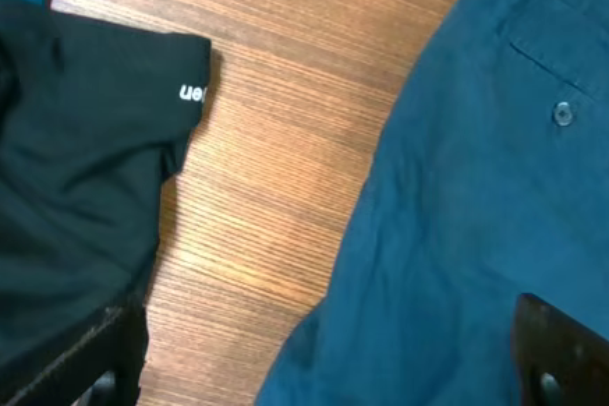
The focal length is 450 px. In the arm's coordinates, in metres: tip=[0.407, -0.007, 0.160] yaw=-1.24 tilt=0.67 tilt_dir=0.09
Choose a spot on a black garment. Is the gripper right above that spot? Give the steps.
Black garment: pixel (42, 113)
Spot straight below the gripper: (275, 268)
Error right in the picture: about -0.127 m
Error up in the picture: about 0.080 m
Picture right, in the arm's axes = (cos(yaw), sin(yaw)) = (cos(-1.24), sin(-1.24)) = (0.325, -0.946)
Picture up, in the arm's axes = (-sin(yaw), cos(yaw)) = (0.946, 0.325)
Move = error right * picture right + error up * picture up = -0.127 * (0.325, -0.946) + 0.080 * (0.946, 0.325) = (0.034, 0.146) m
Target = tip + move = (0.407, -0.007) + (0.034, 0.146) = (0.441, 0.139) m
Distance to move = sqrt(0.034^2 + 0.146^2) = 0.150 m
Lined up (within 0.02 m)? 0.150 >= 0.02, so no
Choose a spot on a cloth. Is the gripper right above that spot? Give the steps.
Cloth: pixel (572, 183)
Spot straight below the gripper: (275, 268)
Error right in the picture: about 0.184 m
Error up in the picture: about 0.052 m
Picture right, in the arm's axes = (cos(yaw), sin(yaw)) = (cos(-1.24), sin(-1.24)) = (0.325, -0.946)
Picture up, in the arm's axes = (-sin(yaw), cos(yaw)) = (0.946, 0.325)
Move = error right * picture right + error up * picture up = 0.184 * (0.325, -0.946) + 0.052 * (0.946, 0.325) = (0.109, -0.157) m
Target = tip + move = (0.407, -0.007) + (0.109, -0.157) = (0.516, -0.164) m
Distance to move = sqrt(0.109^2 + (-0.157)^2) = 0.191 m
Lined up (within 0.02 m)? 0.191 >= 0.02, so no
